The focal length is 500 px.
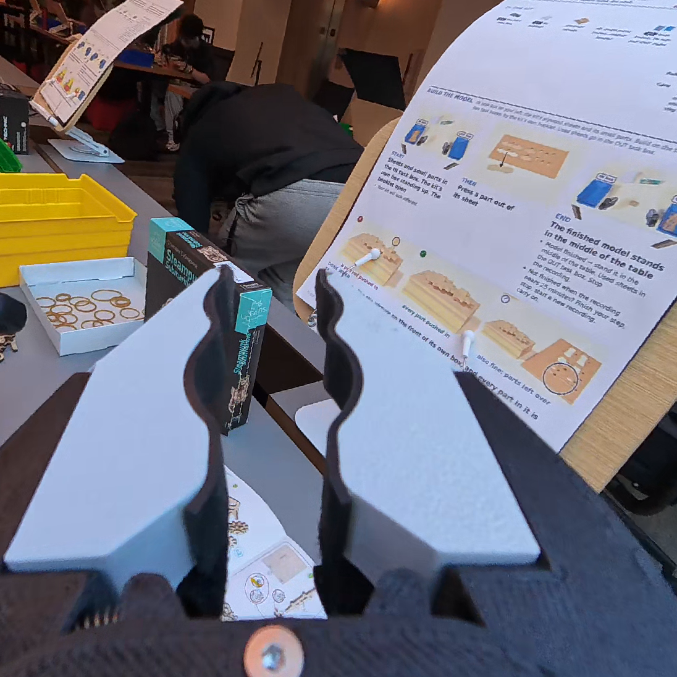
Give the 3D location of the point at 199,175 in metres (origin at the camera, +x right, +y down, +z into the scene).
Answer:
(-0.421, -0.485, 1.394)

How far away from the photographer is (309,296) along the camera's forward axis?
516 millimetres

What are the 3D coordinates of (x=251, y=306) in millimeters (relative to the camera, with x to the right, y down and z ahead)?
(-85, -31, 449)

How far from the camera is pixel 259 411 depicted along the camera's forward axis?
0.576m

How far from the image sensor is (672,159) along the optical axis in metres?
0.352

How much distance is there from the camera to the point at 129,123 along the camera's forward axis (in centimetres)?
391.8

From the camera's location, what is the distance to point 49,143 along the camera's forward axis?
52.11 inches

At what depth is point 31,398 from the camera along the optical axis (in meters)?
0.489

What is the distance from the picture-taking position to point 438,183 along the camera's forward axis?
0.455m

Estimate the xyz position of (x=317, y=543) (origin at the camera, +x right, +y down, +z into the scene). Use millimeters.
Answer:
(-25, 178, 450)

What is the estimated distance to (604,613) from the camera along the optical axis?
0.209ft

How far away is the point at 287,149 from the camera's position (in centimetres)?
125.6
